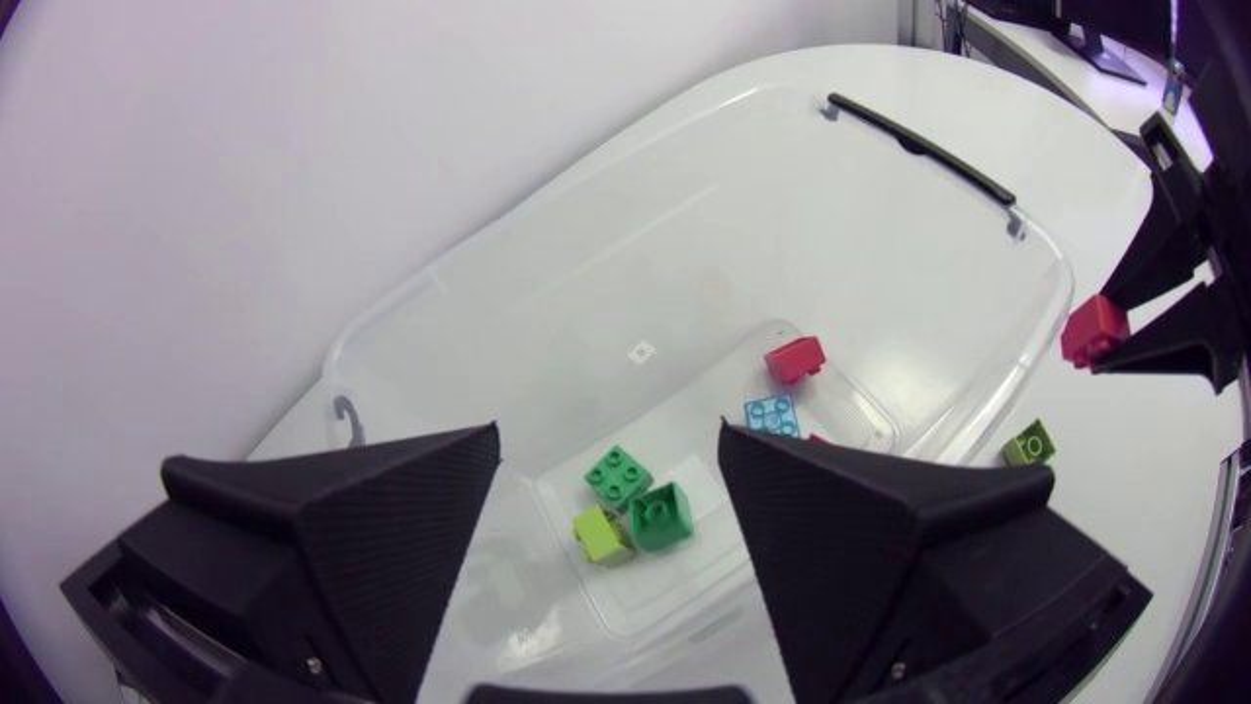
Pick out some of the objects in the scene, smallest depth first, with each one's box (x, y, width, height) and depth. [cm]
1. green toy block: [629, 483, 65, 68]; 23.6 cm
2. green toy block: [573, 505, 60, 60]; 23.6 cm
3. clear plastic bin: [324, 86, 749, 614]; 24.5 cm
4. blue toy block: [745, 395, 56, 43]; 26.0 cm
5. green toy block: [584, 446, 69, 66]; 26.7 cm

